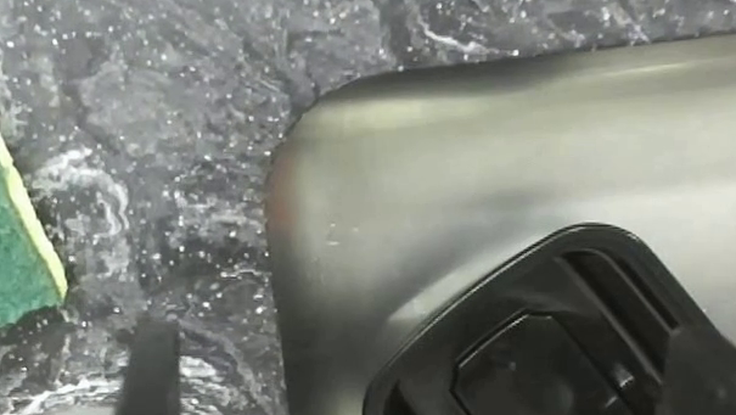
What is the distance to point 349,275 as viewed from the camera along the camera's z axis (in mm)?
426

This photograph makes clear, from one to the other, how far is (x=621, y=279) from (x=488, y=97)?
100 millimetres

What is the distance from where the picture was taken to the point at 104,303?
27.6 cm

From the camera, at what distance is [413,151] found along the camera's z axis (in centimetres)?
42.2

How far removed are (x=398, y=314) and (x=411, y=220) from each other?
47 millimetres

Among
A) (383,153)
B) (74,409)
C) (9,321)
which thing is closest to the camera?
(9,321)

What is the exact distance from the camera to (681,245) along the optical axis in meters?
0.45

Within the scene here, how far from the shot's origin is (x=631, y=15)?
0.919ft

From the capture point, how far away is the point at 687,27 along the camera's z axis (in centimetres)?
28.3

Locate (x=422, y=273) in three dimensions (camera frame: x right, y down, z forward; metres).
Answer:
(0.026, 0.032, 0.435)

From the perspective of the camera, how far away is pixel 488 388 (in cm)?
44.1

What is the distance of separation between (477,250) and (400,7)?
18.9 centimetres

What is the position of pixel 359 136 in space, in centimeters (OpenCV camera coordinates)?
(-0.5, -3.2, 41.5)

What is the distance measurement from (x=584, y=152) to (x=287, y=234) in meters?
0.14

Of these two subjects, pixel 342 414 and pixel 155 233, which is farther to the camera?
pixel 342 414

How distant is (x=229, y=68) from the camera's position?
0.27 meters

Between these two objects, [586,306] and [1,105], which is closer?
[1,105]

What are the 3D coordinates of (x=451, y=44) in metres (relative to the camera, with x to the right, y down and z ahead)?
(0.024, -0.049, 0.275)

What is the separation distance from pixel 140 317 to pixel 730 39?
0.20 meters

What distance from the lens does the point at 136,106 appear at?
26.6 cm

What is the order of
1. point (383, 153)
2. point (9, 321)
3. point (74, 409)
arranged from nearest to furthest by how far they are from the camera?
point (9, 321) < point (74, 409) < point (383, 153)

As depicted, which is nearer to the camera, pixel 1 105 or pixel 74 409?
pixel 1 105

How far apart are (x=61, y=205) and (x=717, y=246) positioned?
0.32 metres
